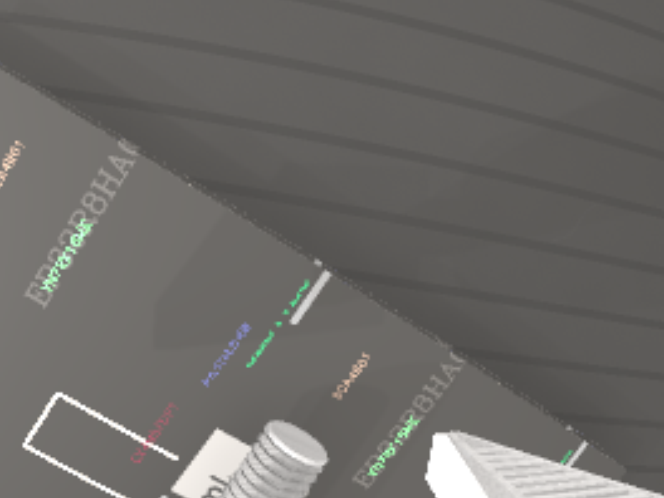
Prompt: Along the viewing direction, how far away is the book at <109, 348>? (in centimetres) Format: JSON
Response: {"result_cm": 15.6}

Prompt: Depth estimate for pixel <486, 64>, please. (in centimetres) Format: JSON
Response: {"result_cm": 17.0}

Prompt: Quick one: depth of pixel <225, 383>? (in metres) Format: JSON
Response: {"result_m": 0.164}

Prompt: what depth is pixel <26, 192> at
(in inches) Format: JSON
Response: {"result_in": 5.7}

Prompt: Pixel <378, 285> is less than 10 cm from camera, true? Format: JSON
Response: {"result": false}

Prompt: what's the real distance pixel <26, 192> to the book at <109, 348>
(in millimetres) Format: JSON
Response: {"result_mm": 39}

